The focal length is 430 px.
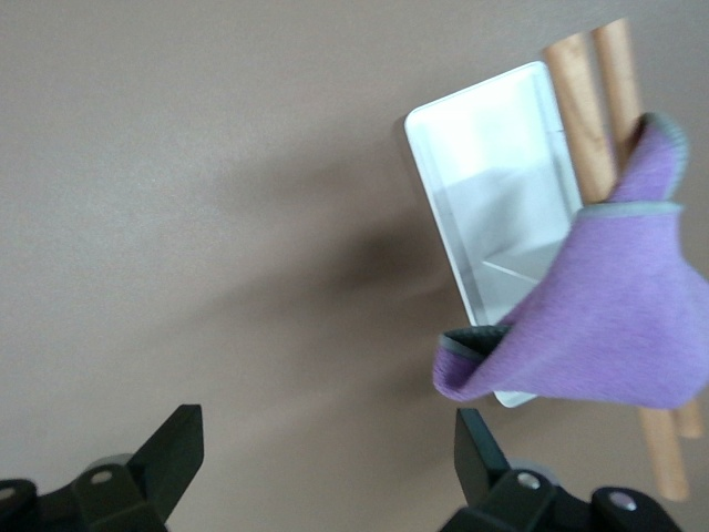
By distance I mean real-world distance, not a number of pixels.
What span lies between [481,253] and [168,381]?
0.24 metres

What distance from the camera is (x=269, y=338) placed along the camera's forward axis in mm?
308

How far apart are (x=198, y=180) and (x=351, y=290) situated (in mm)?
128

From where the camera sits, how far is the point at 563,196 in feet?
1.04

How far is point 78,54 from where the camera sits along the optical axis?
0.834 ft

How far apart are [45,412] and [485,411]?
32.5cm

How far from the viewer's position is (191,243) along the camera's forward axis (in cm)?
28.6

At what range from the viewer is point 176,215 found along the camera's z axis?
0.923 ft

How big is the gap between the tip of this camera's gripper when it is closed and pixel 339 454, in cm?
18.9

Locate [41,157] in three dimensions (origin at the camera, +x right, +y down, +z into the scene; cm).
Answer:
(-19.5, -6.9, 26.2)

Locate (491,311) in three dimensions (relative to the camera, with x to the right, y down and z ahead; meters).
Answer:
(0.102, 0.032, 0.329)

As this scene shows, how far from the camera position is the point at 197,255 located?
0.947ft

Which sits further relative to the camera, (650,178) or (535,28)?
(535,28)

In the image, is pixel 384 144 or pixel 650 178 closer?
pixel 650 178

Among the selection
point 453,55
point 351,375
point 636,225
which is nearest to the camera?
point 636,225

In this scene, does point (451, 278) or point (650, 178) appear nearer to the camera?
point (650, 178)

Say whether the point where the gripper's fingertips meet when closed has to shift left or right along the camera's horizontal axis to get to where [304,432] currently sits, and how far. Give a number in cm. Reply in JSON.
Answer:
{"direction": "left", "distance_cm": 3.1}

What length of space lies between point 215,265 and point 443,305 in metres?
0.17

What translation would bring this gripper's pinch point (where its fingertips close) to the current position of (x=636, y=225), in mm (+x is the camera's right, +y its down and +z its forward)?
(124, -81, 9)

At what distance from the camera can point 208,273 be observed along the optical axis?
0.29 meters

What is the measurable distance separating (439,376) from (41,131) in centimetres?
27.5

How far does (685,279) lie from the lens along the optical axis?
187 mm

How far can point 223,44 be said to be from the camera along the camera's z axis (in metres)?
0.27

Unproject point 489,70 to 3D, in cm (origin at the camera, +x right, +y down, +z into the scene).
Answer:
(9.0, -13.8, 29.4)

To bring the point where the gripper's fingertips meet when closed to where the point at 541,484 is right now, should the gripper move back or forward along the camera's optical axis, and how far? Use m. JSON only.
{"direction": "back", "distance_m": 0.061}

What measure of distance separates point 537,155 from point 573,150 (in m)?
0.14

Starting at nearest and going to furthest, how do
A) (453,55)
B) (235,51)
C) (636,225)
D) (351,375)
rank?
(636,225) → (235,51) → (453,55) → (351,375)
